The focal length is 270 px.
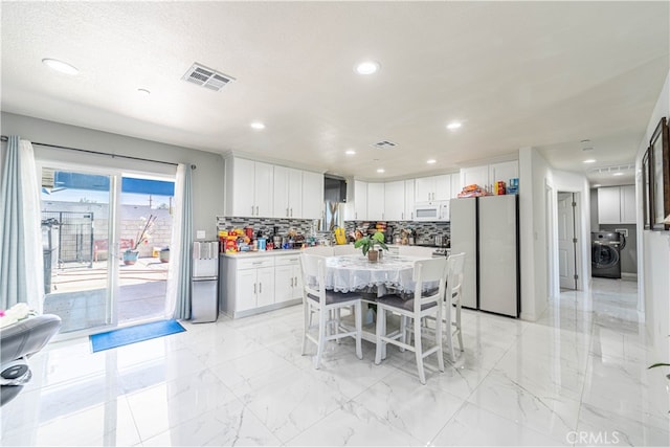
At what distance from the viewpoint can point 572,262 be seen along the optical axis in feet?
18.1

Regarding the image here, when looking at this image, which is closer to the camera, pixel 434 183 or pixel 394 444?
pixel 394 444

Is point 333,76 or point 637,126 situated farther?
point 637,126

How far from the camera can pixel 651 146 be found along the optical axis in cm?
245

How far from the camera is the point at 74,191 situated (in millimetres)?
3291

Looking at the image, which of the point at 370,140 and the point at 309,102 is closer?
the point at 309,102

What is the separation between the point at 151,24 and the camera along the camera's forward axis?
1532 mm

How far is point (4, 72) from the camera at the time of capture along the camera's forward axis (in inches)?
78.7

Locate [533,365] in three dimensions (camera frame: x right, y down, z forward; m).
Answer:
(1.84, 1.32, 2.54)

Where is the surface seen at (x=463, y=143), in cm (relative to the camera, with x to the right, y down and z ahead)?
(170, -106, 363)

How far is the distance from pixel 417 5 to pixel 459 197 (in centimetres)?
348

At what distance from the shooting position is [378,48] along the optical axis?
172cm

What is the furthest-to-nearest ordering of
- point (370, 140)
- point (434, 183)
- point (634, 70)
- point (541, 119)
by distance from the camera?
point (434, 183) → point (370, 140) → point (541, 119) → point (634, 70)

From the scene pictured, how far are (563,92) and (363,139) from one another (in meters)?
1.97

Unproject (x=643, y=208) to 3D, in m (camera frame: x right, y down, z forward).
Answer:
(3.50, -0.17, 3.11)

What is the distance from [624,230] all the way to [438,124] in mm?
7237

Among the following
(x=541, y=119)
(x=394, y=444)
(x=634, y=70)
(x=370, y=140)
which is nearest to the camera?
(x=394, y=444)

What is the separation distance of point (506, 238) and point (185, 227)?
14.7 ft

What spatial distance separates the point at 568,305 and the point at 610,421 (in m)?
3.34

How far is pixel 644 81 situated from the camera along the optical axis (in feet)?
6.86

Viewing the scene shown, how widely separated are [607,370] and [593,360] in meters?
0.18

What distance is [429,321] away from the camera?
368 cm

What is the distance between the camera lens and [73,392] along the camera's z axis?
7.01 ft
